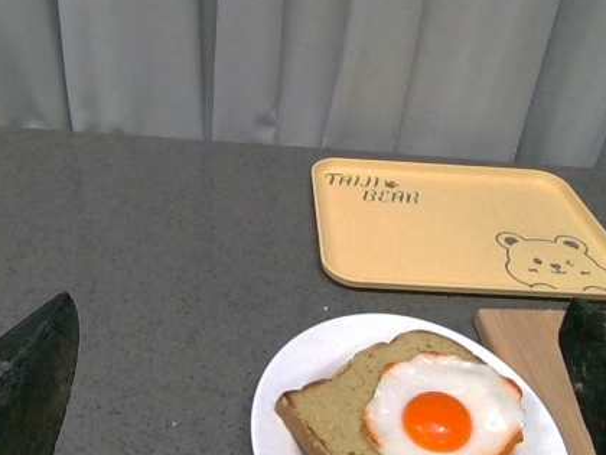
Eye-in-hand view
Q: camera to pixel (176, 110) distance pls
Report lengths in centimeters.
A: It's about 72.5 centimeters away.
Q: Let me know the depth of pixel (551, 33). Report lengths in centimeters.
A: Roughly 70.8 centimeters from the viewpoint.
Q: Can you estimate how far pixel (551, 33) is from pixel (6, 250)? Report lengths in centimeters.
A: 66.1 centimeters or so.
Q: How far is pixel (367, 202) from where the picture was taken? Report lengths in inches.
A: 25.9 inches.
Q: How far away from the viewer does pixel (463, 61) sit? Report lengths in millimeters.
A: The camera is 700 millimeters from pixel (463, 61).
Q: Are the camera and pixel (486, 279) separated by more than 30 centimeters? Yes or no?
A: Yes
